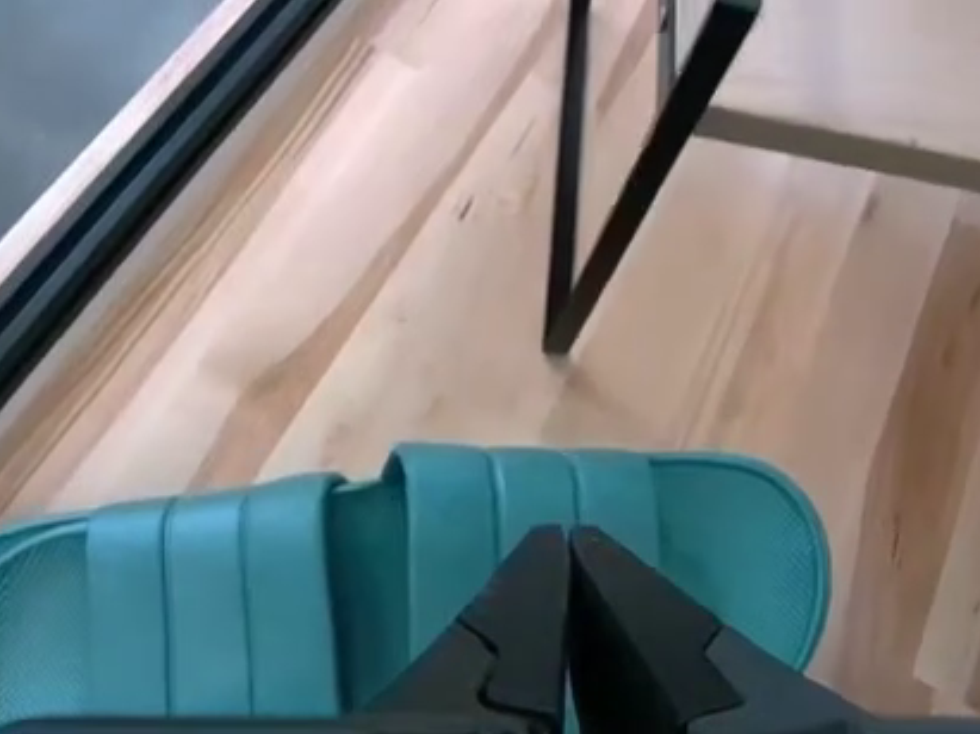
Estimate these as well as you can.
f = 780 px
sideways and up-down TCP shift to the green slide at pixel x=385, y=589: 0.046 m left and 0.066 m down.
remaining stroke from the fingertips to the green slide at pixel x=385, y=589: 0.100 m.
